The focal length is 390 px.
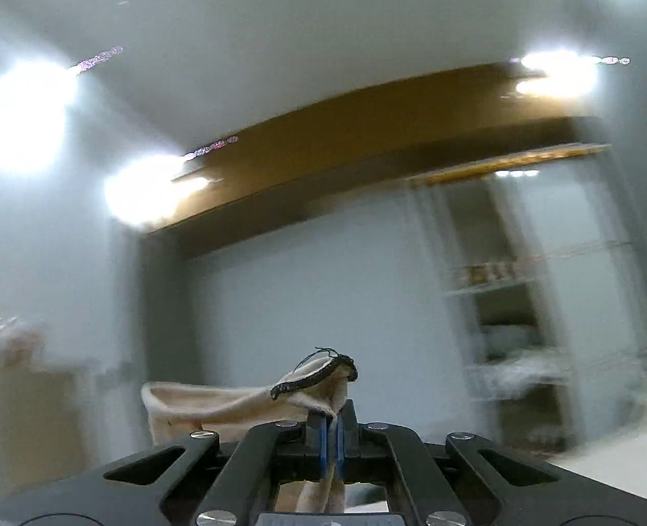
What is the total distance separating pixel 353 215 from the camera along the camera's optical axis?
2389 mm

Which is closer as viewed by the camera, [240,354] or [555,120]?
[555,120]

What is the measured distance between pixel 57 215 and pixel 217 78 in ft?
3.627

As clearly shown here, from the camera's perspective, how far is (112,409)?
5.341 ft

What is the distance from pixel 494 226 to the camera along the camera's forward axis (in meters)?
2.033

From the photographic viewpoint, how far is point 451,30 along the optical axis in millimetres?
1721

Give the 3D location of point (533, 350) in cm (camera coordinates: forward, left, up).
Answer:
(175.0, -108.4, -42.0)

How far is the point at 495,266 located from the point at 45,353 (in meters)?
2.278

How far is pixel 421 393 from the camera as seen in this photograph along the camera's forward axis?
76.02 inches

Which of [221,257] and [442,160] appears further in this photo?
[221,257]

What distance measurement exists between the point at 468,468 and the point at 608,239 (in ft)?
7.553

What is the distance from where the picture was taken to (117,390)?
1.706 meters

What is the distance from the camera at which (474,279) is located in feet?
6.547

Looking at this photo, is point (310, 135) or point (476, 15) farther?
point (310, 135)

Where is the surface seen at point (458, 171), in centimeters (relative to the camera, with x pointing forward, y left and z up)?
(213.3, -78.1, 55.1)

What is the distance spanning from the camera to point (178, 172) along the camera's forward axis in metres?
2.371

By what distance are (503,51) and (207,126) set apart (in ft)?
5.958
